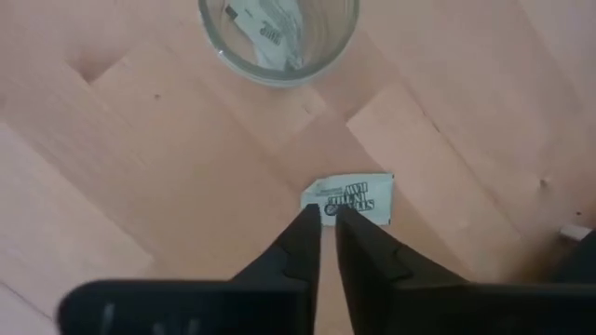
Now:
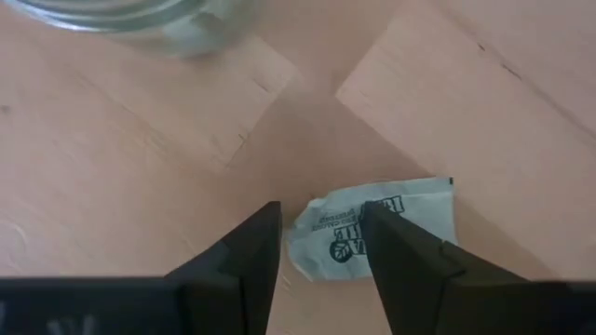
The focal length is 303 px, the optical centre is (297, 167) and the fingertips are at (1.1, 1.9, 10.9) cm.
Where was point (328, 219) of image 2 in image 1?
[325, 191]
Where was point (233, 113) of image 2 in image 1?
[288, 123]
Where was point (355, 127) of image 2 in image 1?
[351, 141]
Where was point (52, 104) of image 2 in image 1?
[187, 99]
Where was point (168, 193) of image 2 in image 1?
[242, 162]
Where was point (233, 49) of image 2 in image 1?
[297, 88]
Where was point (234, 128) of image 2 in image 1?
[287, 131]
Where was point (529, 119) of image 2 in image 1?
[440, 154]
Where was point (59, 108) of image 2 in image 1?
[190, 102]
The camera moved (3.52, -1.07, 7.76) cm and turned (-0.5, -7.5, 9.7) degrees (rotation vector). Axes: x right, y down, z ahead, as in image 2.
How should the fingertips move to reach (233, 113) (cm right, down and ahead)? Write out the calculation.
Match in image 1: (288, 123)
Lens distortion: small
Without the rotation = (288, 123) rotated by (0.5, 7.5, -9.7) degrees = (320, 119)
Shift in x = 320 − 233 = 87 px
Pixels from centre = 320 − 297 = 23 px
Depth = (focal length × move right − pixels from centre × move ahead) ÷ shift = (303 × 3.52 − 23 × 7.76) ÷ 87 = (1066.56 − 178.48) ÷ 87 = 888.08 ÷ 87 = 10.2 cm
Right of the camera = (x − centre x) × depth ÷ focal length = (233 − 297) × 10.2 ÷ 303 = -2.2 cm
Down from the camera = (y − centre y) × depth ÷ focal length = (113 − 167) × 10.2 ÷ 303 = -1.8 cm
From the fingertips = (right, down, depth) − fingertips = (-2.2, -1.8, 10.2) − (1.1, 1.9, 10.9) = (-3.3, -3.7, -0.7) cm
Between the fingers? no
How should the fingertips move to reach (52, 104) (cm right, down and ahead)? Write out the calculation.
Match in image 1: (187, 99)
Lens distortion: small
Without the rotation = (187, 99) rotated by (0.5, 7.5, -9.7) degrees = (220, 114)
Shift in x = 220 − 52 = 168 px
Pixels from centre = 220 − 297 = -77 px
Depth = (focal length × move right − pixels from centre × move ahead) ÷ shift = (303 × 3.52 − (-77) × 7.76) ÷ 168 = (1066.56 − (-597.52)) ÷ 168 = 1664.08 ÷ 168 = 9.9 cm
Right of the camera = (x − centre x) × depth ÷ focal length = (52 − 297) × 9.9 ÷ 303 = -8.0 cm
Down from the camera = (y − centre y) × depth ÷ focal length = (104 − 167) × 9.9 ÷ 303 = -2.1 cm
From the fingertips = (right, down, depth) − fingertips = (-8.0, -2.1, 9.9) − (1.1, 1.9, 10.9) = (-9.1, -4.0, -1.0) cm
Between the fingers? no
